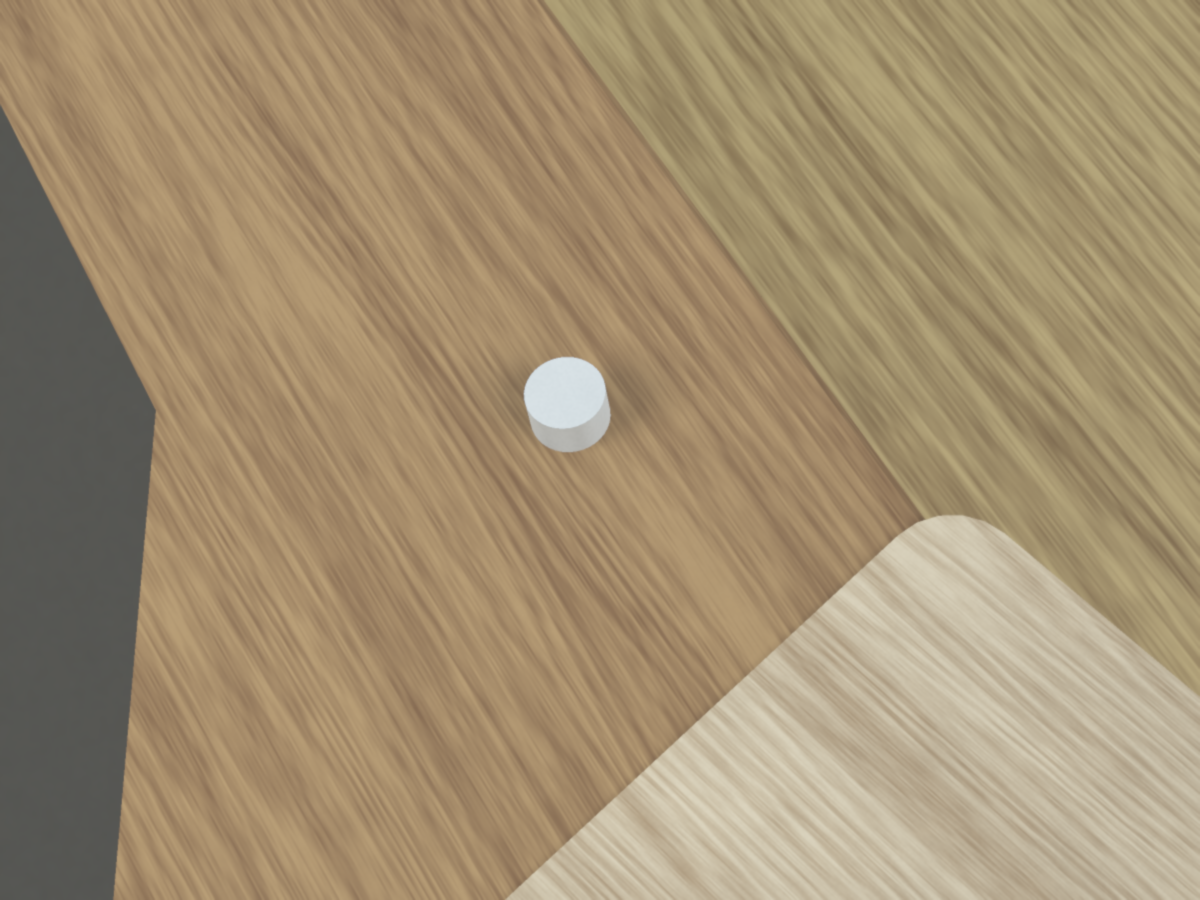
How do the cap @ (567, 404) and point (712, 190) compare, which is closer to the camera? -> The cap @ (567, 404).
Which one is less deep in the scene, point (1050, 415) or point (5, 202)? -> Point (5, 202).
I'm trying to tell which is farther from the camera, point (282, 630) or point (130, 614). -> Point (282, 630).
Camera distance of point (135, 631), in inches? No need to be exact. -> 19 in.
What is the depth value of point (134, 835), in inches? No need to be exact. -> 24 in.
